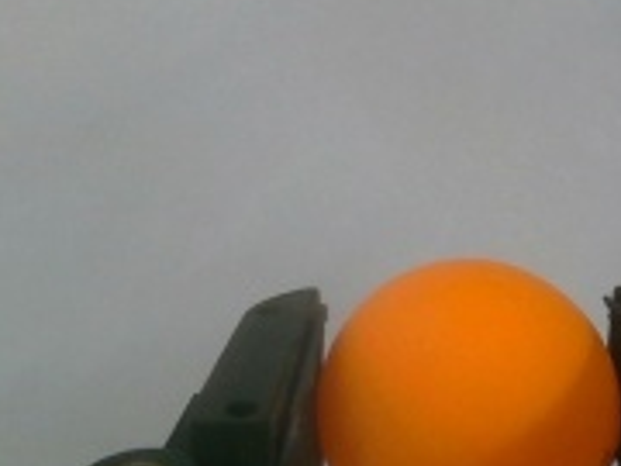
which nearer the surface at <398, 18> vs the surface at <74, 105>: The surface at <74, 105>
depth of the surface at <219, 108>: 22.5 centimeters
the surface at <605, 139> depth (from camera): 23.9 centimeters
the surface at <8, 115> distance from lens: 21.4 centimeters
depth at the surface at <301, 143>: 22.1 centimeters
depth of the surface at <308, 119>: 22.7 centimeters
